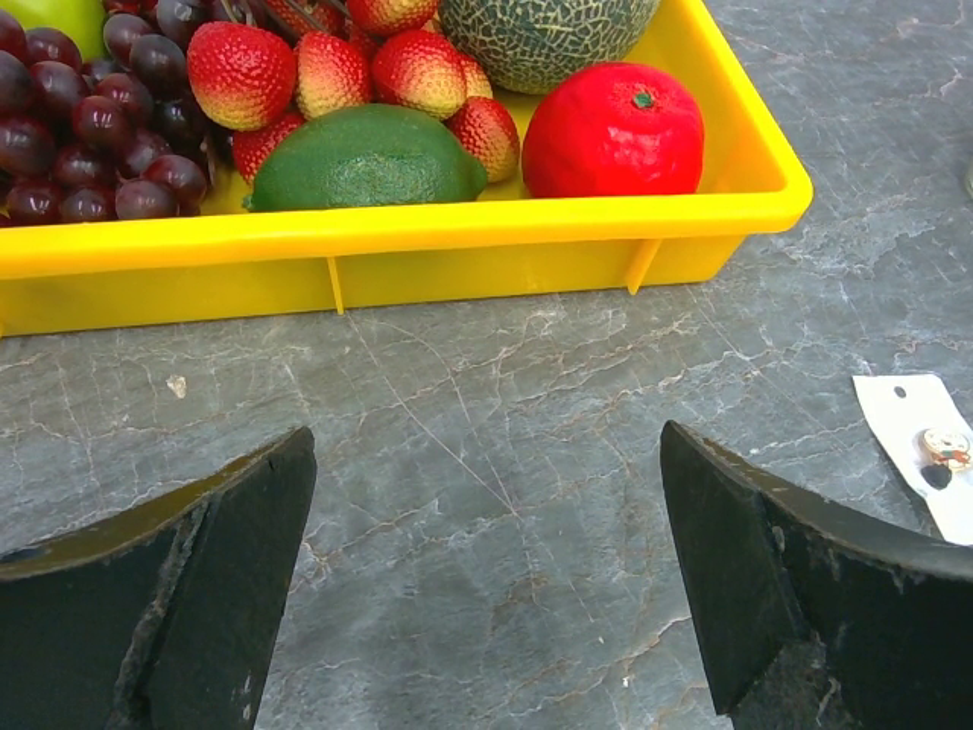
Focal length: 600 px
Would lifting the small white card at (903, 406) straight up in the picture leave it on the right side of the image?
yes
Where would you grab the box at (231, 262), its left or right side, to pull it out toward the nearest side edge of the image?
left
Suppose the image is cut in two down the middle and only the right piece is saved. Is the small white card at (903, 406) in the saved piece?
yes
